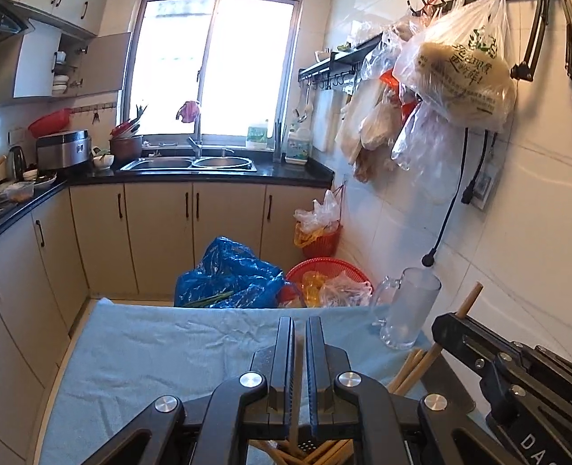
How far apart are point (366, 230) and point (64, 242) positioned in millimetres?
1498

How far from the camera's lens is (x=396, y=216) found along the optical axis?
0.870 meters

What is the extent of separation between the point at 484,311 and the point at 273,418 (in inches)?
25.07

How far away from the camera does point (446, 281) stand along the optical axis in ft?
2.059

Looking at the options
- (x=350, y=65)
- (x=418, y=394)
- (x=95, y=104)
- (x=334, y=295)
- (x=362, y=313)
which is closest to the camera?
(x=418, y=394)

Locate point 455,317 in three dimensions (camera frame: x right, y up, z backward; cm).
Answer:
(9.3, -4.5, -12.6)

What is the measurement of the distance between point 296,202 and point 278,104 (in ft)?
2.735

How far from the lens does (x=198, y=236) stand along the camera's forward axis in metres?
1.408

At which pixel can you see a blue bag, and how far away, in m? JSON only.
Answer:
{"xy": [231, 275], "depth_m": 0.863}

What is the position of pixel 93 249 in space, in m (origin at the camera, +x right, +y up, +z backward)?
(-1.112, -0.076, -1.300)

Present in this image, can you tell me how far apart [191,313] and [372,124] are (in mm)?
782

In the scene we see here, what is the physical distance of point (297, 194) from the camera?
1.431 m

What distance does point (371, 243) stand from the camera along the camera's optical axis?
3.388 feet

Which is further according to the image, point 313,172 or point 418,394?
point 313,172

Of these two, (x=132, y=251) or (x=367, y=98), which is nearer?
(x=367, y=98)

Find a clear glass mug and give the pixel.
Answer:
[407, 309]

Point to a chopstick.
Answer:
[297,390]

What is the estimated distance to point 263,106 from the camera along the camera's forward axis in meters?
1.809

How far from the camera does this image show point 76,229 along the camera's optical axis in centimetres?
122.5

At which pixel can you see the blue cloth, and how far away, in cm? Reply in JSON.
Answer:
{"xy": [146, 358], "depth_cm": 38.6}

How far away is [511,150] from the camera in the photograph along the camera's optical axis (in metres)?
0.424
